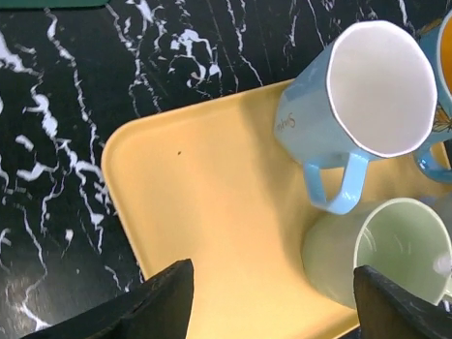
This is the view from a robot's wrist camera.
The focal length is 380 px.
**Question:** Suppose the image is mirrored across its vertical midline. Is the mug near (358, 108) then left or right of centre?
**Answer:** Left

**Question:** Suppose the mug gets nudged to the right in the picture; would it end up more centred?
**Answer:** No

